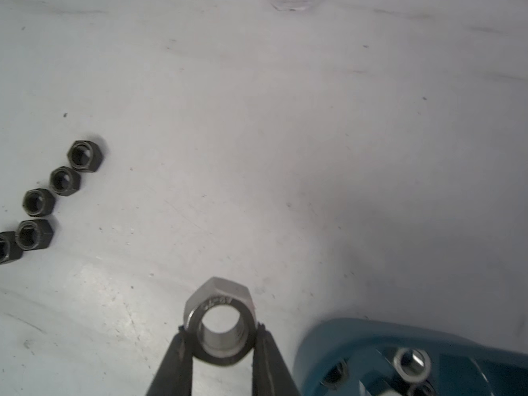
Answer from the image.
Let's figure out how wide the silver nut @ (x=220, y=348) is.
2.4 cm
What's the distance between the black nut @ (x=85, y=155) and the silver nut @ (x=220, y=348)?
19.9 cm
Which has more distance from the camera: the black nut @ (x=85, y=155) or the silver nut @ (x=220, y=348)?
The black nut
